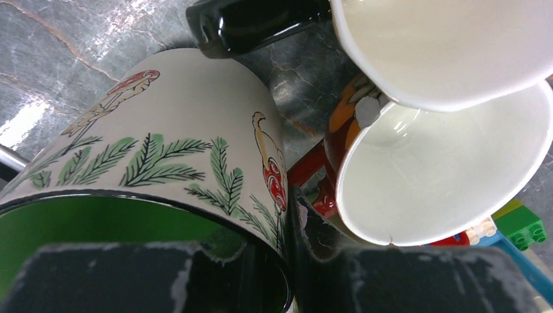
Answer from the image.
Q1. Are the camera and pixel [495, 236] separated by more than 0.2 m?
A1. yes

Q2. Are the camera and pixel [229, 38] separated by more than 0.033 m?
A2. yes

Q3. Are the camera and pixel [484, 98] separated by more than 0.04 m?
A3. yes

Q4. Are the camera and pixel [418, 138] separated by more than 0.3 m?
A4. no

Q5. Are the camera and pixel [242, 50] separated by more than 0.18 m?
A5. no

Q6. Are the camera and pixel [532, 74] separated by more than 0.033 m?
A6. yes

